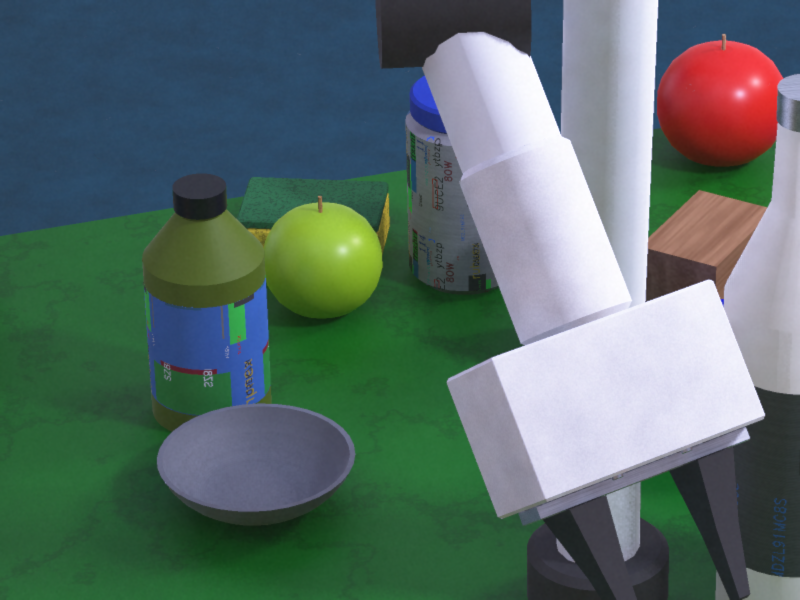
[INFO] the bottle seen at (205, 307) size along longest axis: 0.13m
[INFO] the bottle seen at (205, 307) real width: 0.07m
[INFO] the bottle seen at (205, 307) ↔ the bowl seen at (256, 462) distance: 0.09m
